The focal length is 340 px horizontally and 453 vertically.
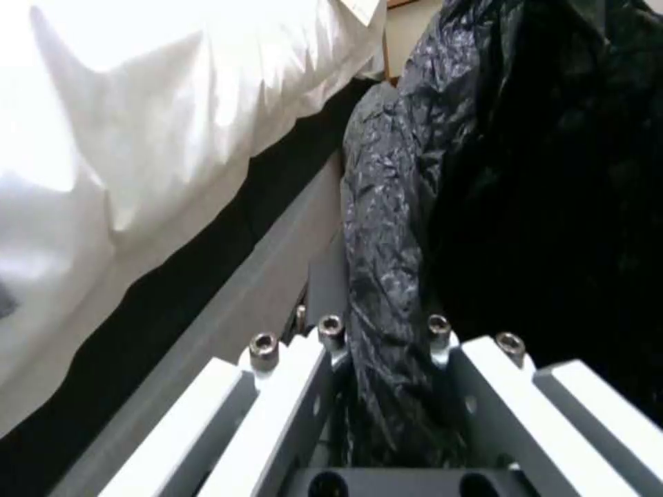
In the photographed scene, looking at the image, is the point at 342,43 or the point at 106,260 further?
the point at 342,43

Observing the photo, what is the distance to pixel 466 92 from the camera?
12.3cm

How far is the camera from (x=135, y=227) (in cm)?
32.3

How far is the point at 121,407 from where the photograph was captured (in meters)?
0.368

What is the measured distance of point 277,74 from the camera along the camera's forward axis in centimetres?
50.8

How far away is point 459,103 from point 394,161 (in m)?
0.030

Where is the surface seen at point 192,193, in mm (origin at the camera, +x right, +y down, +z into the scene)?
(-152, -45, 372)

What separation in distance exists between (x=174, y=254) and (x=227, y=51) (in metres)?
0.199

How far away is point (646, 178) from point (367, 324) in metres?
0.165

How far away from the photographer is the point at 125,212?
30.8 cm

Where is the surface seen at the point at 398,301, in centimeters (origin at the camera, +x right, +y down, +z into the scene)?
(2.0, 1.2, 9.8)

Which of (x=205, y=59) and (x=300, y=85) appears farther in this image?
(x=300, y=85)

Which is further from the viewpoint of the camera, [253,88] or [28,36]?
[253,88]

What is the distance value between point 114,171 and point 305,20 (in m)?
0.444

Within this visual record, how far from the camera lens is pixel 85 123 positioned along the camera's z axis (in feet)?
0.883

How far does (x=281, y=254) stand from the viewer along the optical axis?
0.614 metres

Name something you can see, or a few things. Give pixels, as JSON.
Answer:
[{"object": "black bag", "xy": [394, 228]}]

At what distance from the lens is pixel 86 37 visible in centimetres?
27.2
